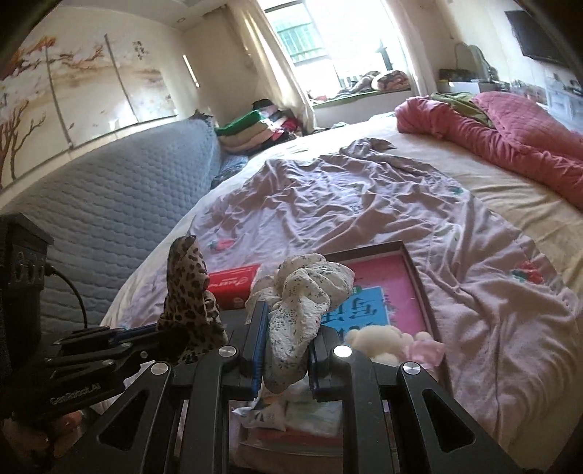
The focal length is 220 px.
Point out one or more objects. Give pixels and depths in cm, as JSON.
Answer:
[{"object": "cloth", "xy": [302, 295], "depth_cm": 10.7}]

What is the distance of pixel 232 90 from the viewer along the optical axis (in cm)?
227.6

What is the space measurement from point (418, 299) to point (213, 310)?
0.272 m

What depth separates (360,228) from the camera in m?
0.439

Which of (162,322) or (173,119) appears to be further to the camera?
(173,119)

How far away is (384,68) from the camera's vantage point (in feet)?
7.924

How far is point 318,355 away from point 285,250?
1.425 feet

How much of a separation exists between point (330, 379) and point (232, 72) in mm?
3153

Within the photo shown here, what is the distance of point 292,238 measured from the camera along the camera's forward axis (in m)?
0.533

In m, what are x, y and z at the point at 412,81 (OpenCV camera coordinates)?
(1.624, -2.188, 1.965)

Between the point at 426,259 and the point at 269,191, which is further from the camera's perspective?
the point at 269,191

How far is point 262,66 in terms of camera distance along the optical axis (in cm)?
202.1

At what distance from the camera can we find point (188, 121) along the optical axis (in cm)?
153.7

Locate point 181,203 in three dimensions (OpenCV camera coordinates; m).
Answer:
(-0.588, -0.255, 1.134)

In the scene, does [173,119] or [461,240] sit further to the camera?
[173,119]

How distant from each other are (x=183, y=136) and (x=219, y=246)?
1.175 metres

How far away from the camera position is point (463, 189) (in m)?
0.403

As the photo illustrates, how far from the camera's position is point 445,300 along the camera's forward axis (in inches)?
9.73
